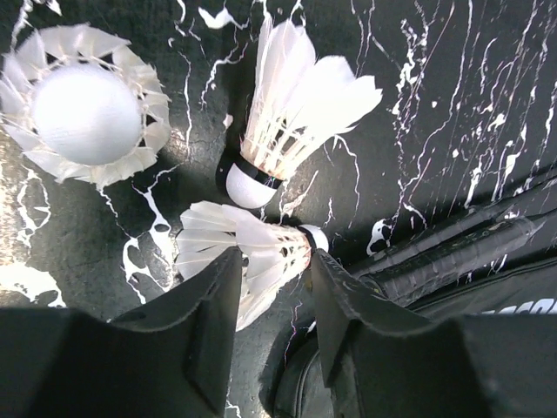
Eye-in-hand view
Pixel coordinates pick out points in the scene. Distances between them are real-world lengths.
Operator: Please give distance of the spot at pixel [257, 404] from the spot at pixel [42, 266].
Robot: Approximately 170 millimetres.
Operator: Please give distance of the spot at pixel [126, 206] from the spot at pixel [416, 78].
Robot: Approximately 199 millimetres.
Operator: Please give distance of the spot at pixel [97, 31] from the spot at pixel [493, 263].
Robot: Approximately 377 millimetres.
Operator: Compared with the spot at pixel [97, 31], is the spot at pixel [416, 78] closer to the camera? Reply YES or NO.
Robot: NO.
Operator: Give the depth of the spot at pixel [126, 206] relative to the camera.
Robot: Approximately 166 millimetres.
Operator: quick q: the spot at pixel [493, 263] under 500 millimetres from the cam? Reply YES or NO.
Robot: YES.
